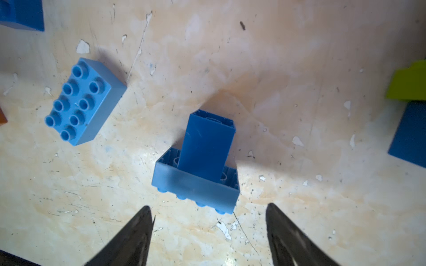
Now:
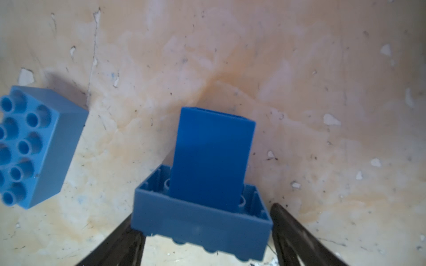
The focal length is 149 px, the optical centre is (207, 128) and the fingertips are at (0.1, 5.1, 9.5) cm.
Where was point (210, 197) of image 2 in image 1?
[203, 170]
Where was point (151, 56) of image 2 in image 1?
[183, 60]
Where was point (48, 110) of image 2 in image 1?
[103, 82]
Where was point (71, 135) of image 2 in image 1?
[112, 102]
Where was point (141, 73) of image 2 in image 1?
[173, 70]
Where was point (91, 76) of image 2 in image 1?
[134, 62]
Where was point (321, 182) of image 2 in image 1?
[279, 181]
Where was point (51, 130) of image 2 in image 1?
[103, 97]
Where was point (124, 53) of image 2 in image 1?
[163, 52]
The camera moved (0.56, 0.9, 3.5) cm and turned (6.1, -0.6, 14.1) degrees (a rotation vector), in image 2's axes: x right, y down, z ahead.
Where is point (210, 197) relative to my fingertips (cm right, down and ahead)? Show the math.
Match in image 1: (203, 170)
Lens distortion: small
Corrected for the turn = (203, 170) rotated by (-6.1, 0.6, -14.1) degrees = (217, 187)
Shift in y = 187 - 197 = -10 px
Pixels from centre = 187 - 128 = 59 px
Depth = (focal length * move down - pixels from centre * move ahead) / shift = (149 * 0.9 - 59 * 3.5) / (-10) = (134.1 - 206.5) / (-10) = -72.4 / (-10) = 7.2 cm
Right of the camera ≈ 0.1 cm
Down from the camera ≈ 3.1 cm
From the fingertips = (right, down, depth) - fingertips = (0.1, 3.1, 7.2) - (0.1, 5.1, 9.5) = (0.0, -2.0, -2.3) cm
If I closed now, would that point be between the fingertips? no
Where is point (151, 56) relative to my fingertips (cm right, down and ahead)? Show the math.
Match in image 1: (183, 60)
Lens distortion: small
Corrected for the turn = (183, 60) rotated by (-6.1, 0.6, -14.1) degrees = (172, 86)
Shift in y = 86 - 56 = 30 px
Pixels from centre = 86 - 128 = -42 px
Depth = (focal length * move down - pixels from centre * move ahead) / shift = (149 * 0.9 - (-42) * 3.5) / 30 = (134.1 - (-147)) / 30 = 281.1 / 30 = 9.4 cm
Right of the camera ≈ -3.5 cm
Down from the camera ≈ -4.2 cm
From the fingertips = (right, down, depth) - fingertips = (-3.5, -4.2, 9.4) - (0.1, 5.1, 9.5) = (-3.6, -9.3, -0.1) cm
If I closed now, would that point be between the fingertips? no
